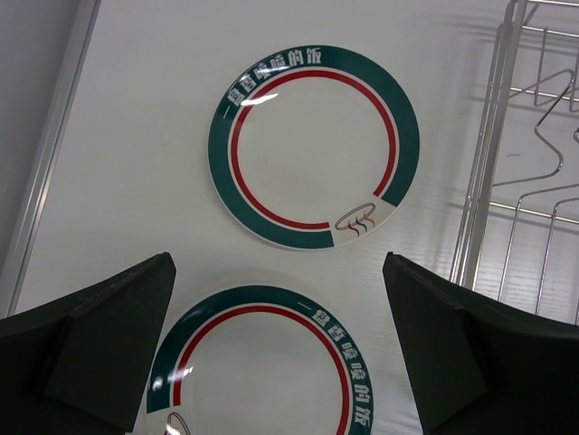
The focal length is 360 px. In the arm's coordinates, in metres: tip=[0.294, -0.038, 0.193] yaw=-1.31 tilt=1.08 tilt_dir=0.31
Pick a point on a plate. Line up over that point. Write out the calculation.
Plate: at (314, 140)
Going straight down, the gripper lands at: (301, 279)
Gap right in the image: about 0.015 m
Gap up in the image: about 0.134 m
Image right, in the arm's axes = (cos(yaw), sin(yaw)) = (cos(-1.31), sin(-1.31)) = (0.258, -0.966)
Image up, in the arm's axes = (-sin(yaw), cos(yaw)) = (0.966, 0.258)
Move = gap right * image right + gap up * image up = 0.015 * (0.258, -0.966) + 0.134 * (0.966, 0.258) = (0.133, 0.020) m
Target = tip + move = (0.294, -0.038) + (0.133, 0.020) = (0.427, -0.018) m
Distance to move = sqrt(0.133^2 + 0.020^2) = 0.134 m
Lined up before the move (within 0.02 m)? 0.134 >= 0.02, so no
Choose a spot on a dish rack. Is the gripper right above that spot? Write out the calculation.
Dish rack: at (523, 212)
Going straight down, the gripper lands at: (301, 279)
Gap right in the image: about 0.204 m
Gap up in the image: about 0.057 m
Image right, in the arm's axes = (cos(yaw), sin(yaw)) = (cos(-1.31), sin(-1.31)) = (0.258, -0.966)
Image up, in the arm's axes = (-sin(yaw), cos(yaw)) = (0.966, 0.258)
Move = gap right * image right + gap up * image up = 0.204 * (0.258, -0.966) + 0.057 * (0.966, 0.258) = (0.108, -0.182) m
Target = tip + move = (0.294, -0.038) + (0.108, -0.182) = (0.402, -0.220) m
Distance to move = sqrt(0.108^2 + (-0.182)^2) = 0.212 m
Lined up (within 0.02 m)? 0.212 >= 0.02, so no
